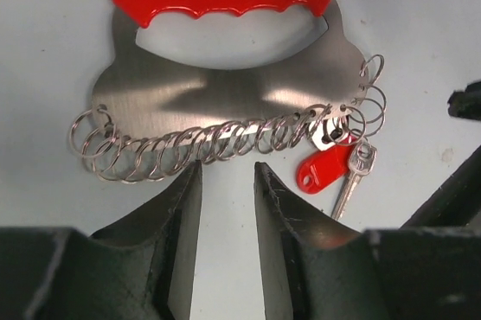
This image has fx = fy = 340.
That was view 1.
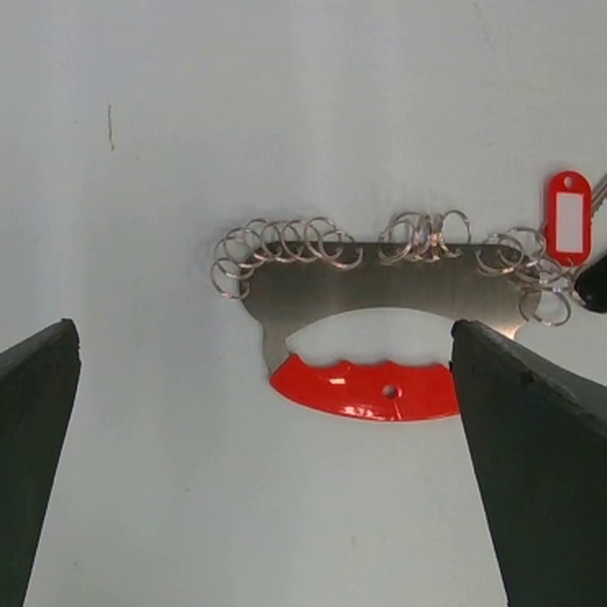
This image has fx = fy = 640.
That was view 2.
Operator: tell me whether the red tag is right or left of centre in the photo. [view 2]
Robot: right
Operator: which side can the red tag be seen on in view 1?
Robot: right
